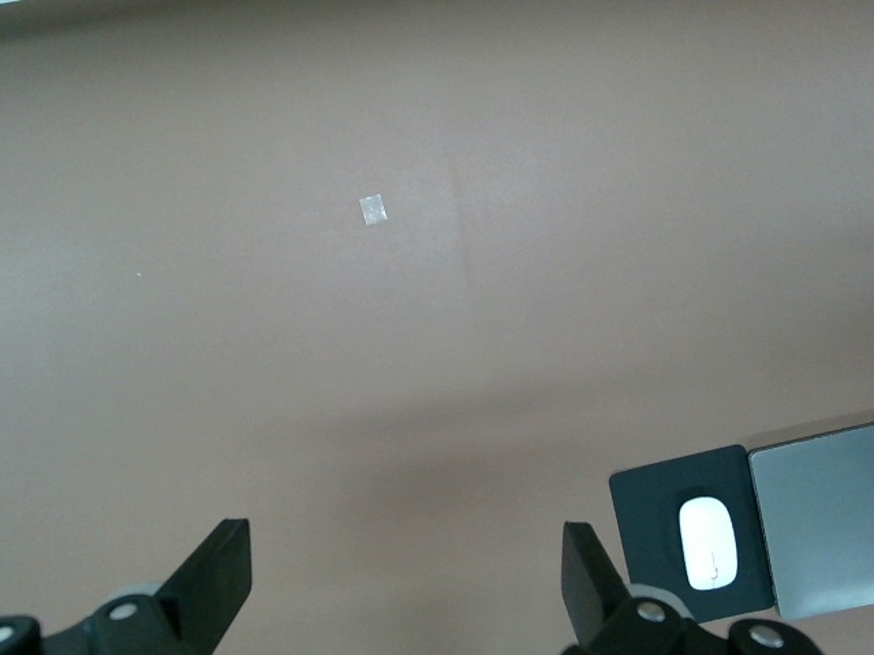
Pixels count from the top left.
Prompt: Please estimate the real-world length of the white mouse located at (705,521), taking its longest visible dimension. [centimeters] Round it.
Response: 11

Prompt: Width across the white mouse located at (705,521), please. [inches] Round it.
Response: 2

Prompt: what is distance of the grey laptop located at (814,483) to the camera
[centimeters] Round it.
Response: 60

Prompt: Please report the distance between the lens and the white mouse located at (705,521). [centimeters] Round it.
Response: 61

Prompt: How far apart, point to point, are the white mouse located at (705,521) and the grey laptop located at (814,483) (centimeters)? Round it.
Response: 13

